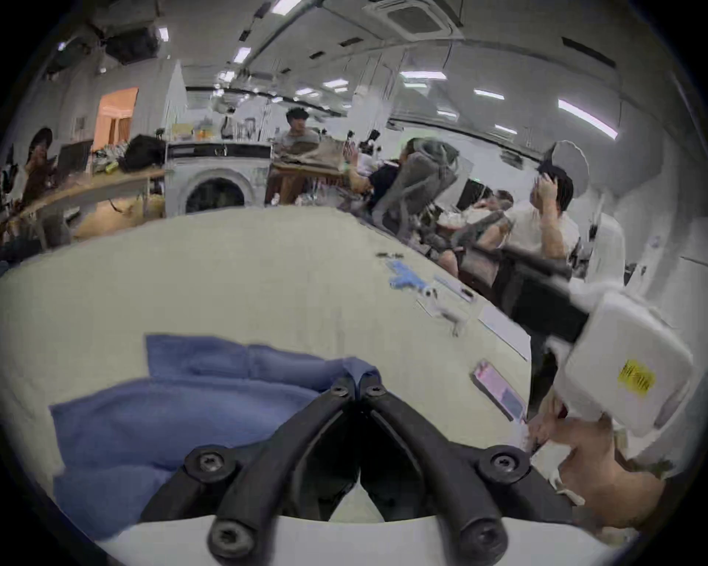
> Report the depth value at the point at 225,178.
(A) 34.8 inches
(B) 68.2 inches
(A)
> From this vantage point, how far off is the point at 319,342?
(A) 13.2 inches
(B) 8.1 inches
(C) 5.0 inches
(A)
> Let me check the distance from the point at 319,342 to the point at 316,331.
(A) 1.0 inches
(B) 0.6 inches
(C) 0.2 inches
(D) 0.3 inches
(A)
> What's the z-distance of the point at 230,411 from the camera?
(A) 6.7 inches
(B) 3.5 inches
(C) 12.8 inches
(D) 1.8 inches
(A)
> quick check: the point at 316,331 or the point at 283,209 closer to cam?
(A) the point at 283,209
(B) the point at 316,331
(B)
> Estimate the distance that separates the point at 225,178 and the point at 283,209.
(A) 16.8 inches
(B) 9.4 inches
(A)
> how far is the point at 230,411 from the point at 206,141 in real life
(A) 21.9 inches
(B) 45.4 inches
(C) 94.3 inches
(B)
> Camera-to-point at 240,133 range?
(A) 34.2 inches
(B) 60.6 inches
(A)
